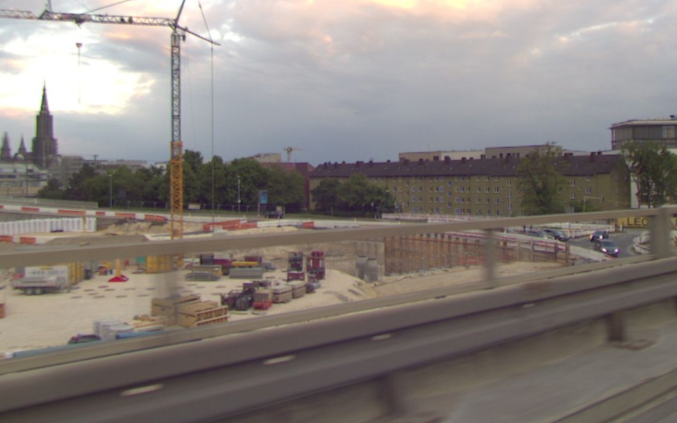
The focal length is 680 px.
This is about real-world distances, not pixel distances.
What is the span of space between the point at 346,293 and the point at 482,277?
21.3 m

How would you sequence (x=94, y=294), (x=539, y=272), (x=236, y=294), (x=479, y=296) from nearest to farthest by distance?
(x=236, y=294)
(x=94, y=294)
(x=479, y=296)
(x=539, y=272)

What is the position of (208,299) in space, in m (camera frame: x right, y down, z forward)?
(-8.63, 5.58, 45.25)

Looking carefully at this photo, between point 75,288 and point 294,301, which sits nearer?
point 294,301

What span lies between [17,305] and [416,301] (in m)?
31.3

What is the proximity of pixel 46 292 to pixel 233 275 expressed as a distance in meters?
15.7

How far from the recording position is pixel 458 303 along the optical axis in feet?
187

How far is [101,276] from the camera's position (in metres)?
64.0

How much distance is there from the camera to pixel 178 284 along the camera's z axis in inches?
2313

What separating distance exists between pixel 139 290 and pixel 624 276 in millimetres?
41803

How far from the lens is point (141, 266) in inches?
2816

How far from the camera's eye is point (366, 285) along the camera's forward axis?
60.2 meters

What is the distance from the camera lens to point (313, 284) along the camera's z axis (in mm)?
56862

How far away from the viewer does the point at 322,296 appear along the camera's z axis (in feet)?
174

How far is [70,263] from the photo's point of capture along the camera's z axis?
190 feet

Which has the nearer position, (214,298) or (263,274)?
(214,298)

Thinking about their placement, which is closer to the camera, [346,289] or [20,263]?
[346,289]

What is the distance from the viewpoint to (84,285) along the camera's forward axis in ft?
192

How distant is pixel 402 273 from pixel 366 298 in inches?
779

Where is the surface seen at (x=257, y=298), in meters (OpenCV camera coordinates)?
(-5.70, 5.91, 48.27)

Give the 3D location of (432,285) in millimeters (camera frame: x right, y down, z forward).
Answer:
(9084, 6980, 66771)

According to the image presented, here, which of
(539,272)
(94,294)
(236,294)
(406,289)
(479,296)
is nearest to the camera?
(236,294)

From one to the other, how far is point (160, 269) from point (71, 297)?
14.2 m
